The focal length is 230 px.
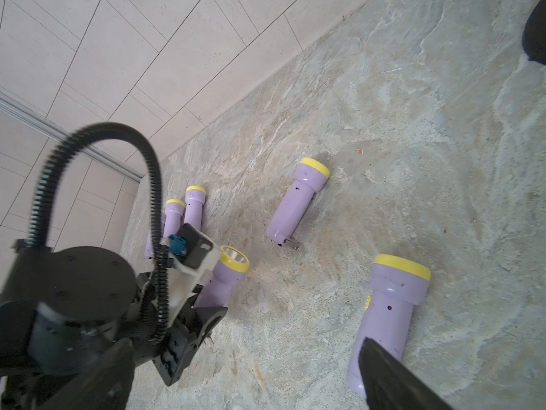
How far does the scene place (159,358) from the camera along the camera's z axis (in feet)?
0.72

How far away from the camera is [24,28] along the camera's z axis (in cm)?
46.3

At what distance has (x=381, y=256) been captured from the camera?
0.24 metres

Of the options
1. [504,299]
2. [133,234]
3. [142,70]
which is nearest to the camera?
[504,299]

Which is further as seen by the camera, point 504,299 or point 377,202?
point 377,202

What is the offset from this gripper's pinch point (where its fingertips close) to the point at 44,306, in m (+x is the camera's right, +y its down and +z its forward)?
(-0.124, 0.001, 0.025)

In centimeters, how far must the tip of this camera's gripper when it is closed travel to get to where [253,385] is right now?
26.1

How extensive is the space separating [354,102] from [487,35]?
146 millimetres

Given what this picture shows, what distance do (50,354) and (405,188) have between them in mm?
353

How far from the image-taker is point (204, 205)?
518 millimetres

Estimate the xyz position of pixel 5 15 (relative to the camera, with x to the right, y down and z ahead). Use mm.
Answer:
(-576, -382, 443)

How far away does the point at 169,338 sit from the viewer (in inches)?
8.61

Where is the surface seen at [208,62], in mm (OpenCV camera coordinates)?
(-160, -320, 558)

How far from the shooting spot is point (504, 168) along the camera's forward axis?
0.25 m

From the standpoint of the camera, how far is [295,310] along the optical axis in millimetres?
302

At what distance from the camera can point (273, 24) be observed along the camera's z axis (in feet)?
1.66

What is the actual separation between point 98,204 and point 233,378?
2.481 ft

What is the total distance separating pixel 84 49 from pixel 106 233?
1.719ft

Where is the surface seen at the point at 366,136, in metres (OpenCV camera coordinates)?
(0.128, -0.088, 0.349)

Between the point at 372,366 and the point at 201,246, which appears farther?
the point at 201,246

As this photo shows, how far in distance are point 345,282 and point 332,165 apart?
160mm

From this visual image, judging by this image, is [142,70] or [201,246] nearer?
[201,246]

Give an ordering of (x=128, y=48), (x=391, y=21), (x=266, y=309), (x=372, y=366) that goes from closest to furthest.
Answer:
(x=372, y=366), (x=266, y=309), (x=391, y=21), (x=128, y=48)

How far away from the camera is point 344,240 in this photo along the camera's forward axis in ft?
1.00

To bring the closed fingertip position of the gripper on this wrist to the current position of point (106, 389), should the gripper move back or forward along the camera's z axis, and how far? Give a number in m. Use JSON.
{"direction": "back", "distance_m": 0.026}

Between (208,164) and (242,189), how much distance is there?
172mm

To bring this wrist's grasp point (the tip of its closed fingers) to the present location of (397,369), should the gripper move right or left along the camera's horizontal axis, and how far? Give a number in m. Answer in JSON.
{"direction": "right", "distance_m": 0.051}
